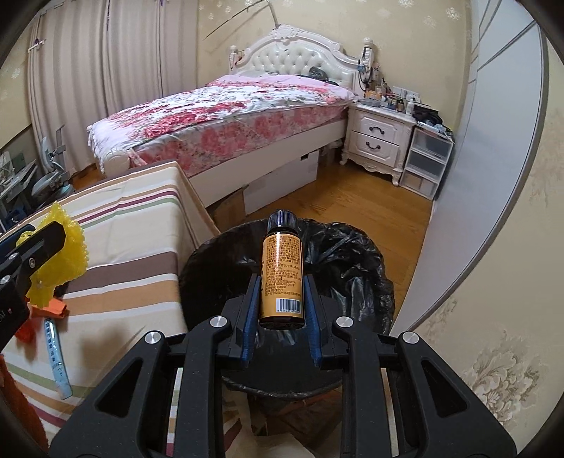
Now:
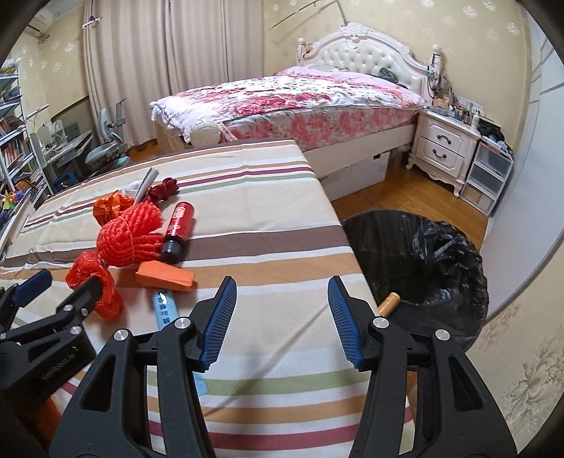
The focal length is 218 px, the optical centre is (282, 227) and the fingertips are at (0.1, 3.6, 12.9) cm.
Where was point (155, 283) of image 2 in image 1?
[44, 313]
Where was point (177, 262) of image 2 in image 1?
[60, 295]
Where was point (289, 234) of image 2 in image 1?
[129, 265]
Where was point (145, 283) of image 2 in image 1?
[39, 313]
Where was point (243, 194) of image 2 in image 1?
[109, 229]
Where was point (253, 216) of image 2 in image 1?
[110, 249]
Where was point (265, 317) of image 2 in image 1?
[99, 339]
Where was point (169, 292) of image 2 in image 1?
[52, 319]
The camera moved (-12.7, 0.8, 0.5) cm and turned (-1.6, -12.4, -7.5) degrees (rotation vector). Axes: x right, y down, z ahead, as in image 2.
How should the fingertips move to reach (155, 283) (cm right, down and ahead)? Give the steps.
Same point in image 1: (44, 313)
Lens distortion: too large to triangulate
Depth by eye ≈ 15.3 cm
Right of the camera ≈ -10.5 cm
Down from the camera ≈ 4.6 cm
From the fingertips = (right, down, depth) − fingertips = (-10.5, 4.6, 15.3) − (0.1, 3.6, 12.9) = (-10.6, 1.0, 2.4) cm
Between the fingers? no
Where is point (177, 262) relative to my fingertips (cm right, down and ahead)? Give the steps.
Same point in image 1: (60, 295)
Lens distortion: too large to triangulate
Depth by eye ≈ 18.6 cm
Right of the camera ≈ -9.9 cm
Down from the camera ≈ 3.3 cm
From the fingertips = (right, down, depth) − fingertips = (-9.9, 3.3, 18.6) − (0.1, 3.6, 12.9) = (-10.0, -0.3, 5.7) cm
Between the fingers? no
